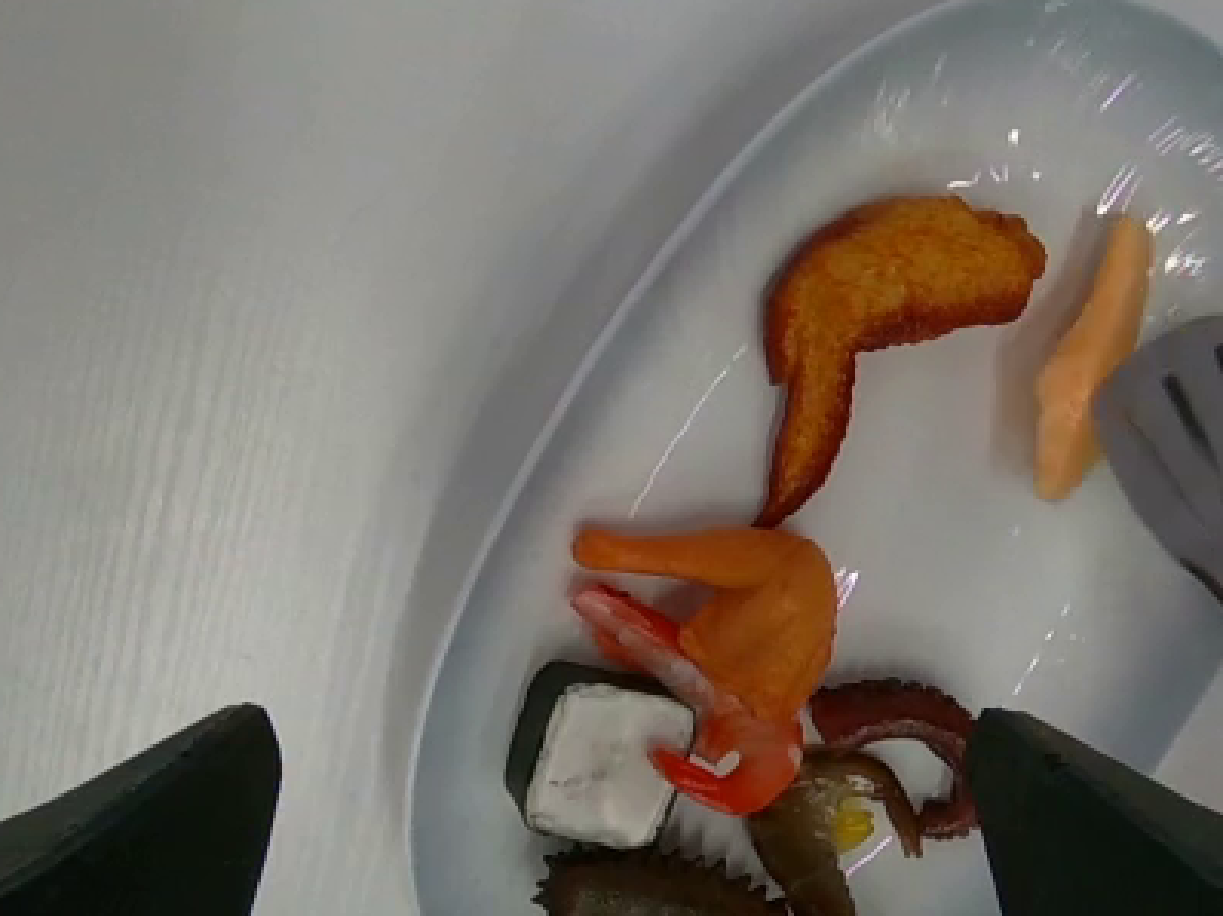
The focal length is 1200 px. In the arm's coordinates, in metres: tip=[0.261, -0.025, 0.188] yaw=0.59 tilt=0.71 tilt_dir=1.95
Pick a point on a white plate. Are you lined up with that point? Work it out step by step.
White plate: pixel (1052, 105)
Going straight down, the gripper lands at: (526, 555)
Gap right in the image ≈ 0.134 m
Gap up in the image ≈ 0.115 m
Image right, in the arm's axes = (cos(yaw), sin(yaw)) = (cos(0.59), sin(0.59)) = (0.831, 0.556)
Image up, in the arm's axes = (-sin(yaw), cos(yaw)) = (-0.556, 0.831)
Move = gap right × image right + gap up × image up = 0.134 × (0.831, 0.556) + 0.115 × (-0.556, 0.831) = (0.047, 0.170) m
New position = tip + move = (0.261, -0.025) + (0.047, 0.170) = (0.308, 0.145) m
Length of the move = √(0.047² + 0.170²) = 0.176 m
Lined up (within 0.02 m)? 0.176 ≥ 0.02, so no
